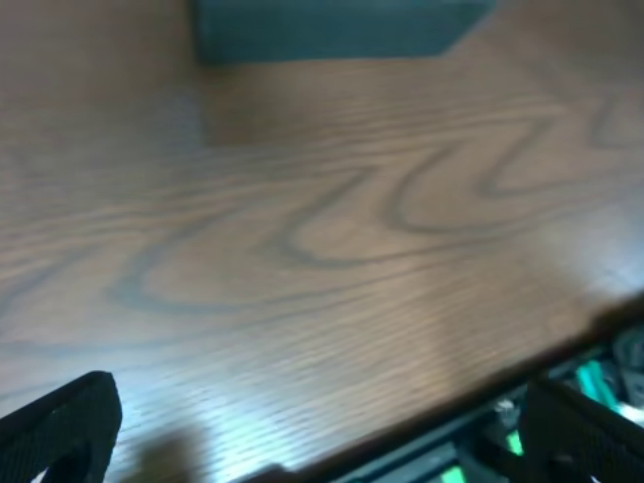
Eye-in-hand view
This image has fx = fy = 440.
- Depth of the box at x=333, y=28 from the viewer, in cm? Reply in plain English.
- The box at x=333, y=28 is at a depth of 30 centimeters.
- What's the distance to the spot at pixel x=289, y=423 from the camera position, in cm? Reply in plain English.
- The spot at pixel x=289, y=423 appears at a camera distance of 32 centimeters.
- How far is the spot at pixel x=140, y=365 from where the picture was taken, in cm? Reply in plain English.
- The spot at pixel x=140, y=365 lies at roughly 29 centimeters from the camera.
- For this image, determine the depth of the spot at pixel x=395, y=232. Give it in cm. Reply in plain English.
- From where the picture was taken, the spot at pixel x=395, y=232 is about 36 centimeters away.
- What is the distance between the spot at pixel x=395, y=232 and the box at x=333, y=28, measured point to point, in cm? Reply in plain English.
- The estimated distance from the box at x=333, y=28 to the spot at pixel x=395, y=232 is 16 centimeters.
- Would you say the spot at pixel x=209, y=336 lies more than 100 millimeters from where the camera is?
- Yes
